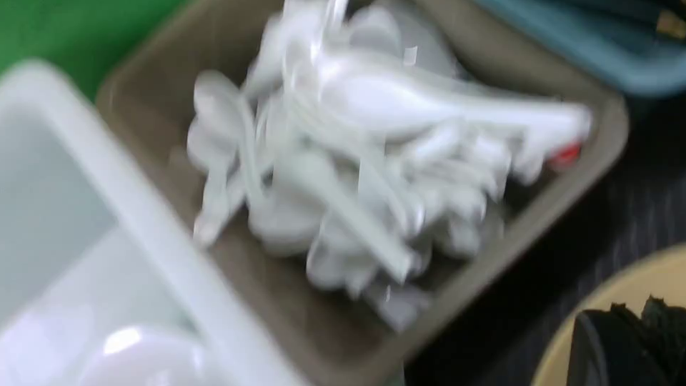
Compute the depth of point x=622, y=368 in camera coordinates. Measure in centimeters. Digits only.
9.2

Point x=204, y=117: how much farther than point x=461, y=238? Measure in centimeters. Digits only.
7.5

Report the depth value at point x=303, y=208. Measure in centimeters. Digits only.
40.2

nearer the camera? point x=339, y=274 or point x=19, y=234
point x=339, y=274

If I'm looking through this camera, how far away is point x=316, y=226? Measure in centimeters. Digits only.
39.4

